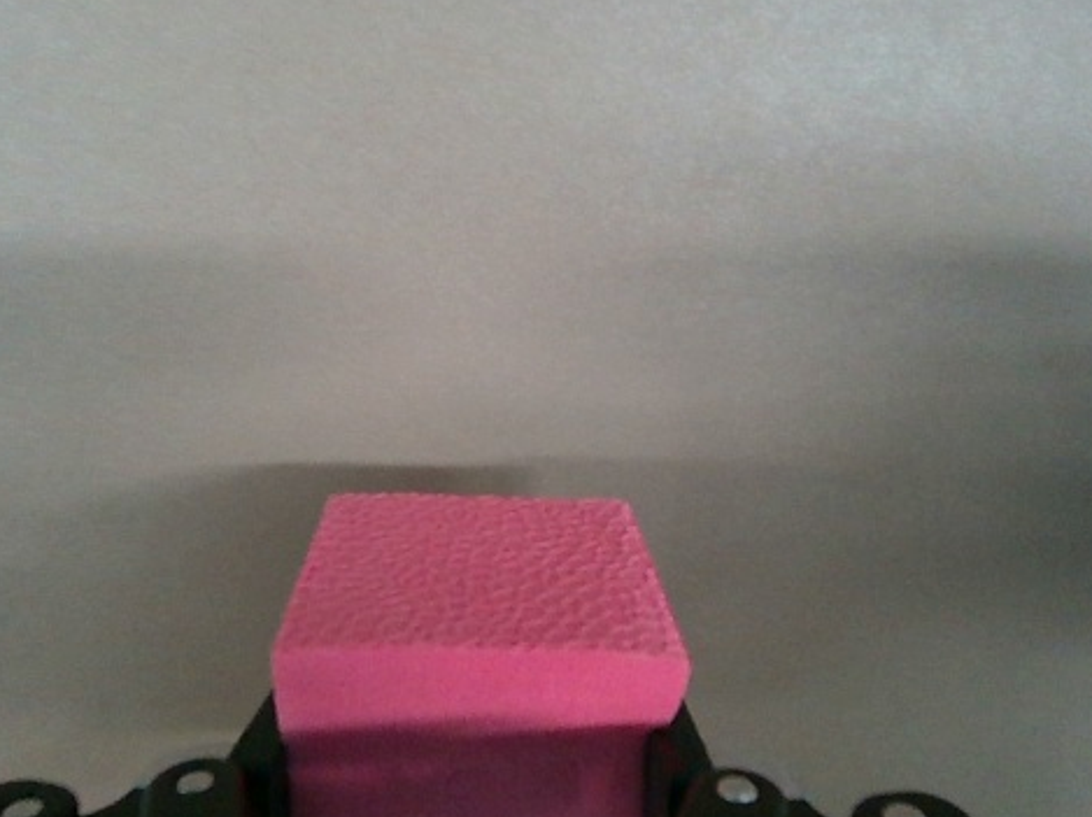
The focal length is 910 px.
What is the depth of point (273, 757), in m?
0.126
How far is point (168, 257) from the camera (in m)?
0.208
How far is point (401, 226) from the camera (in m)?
0.212
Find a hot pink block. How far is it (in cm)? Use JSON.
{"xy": [480, 662], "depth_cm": 12.6}
